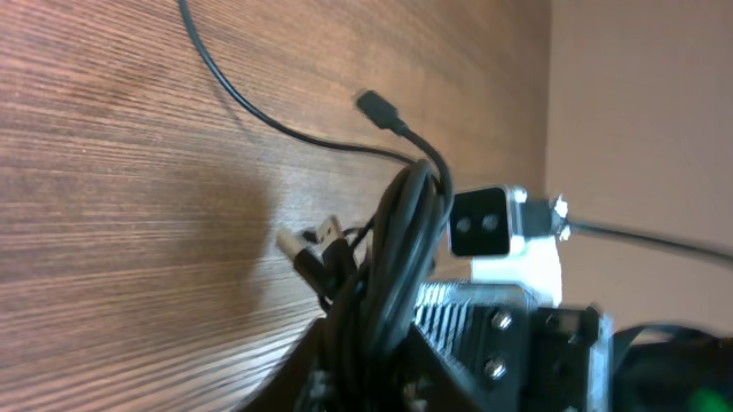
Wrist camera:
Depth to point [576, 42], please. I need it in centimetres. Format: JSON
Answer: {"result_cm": 71.0}
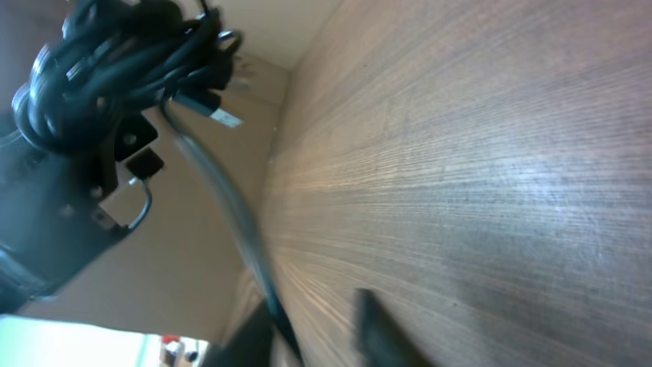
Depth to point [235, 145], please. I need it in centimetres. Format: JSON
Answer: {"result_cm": 88.6}
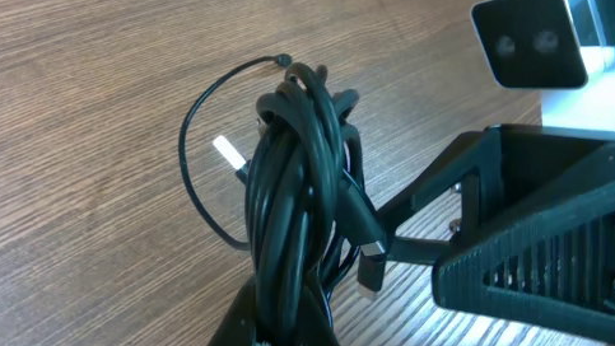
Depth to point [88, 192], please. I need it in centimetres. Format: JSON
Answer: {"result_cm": 24.1}
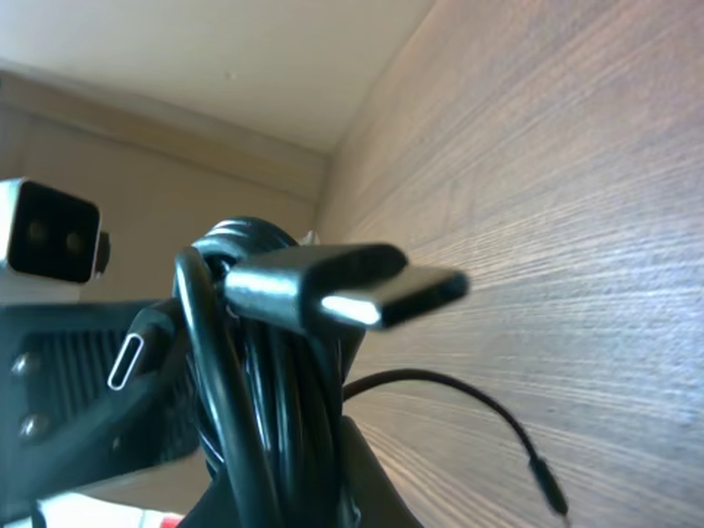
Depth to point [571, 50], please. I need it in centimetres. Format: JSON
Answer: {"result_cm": 30.4}
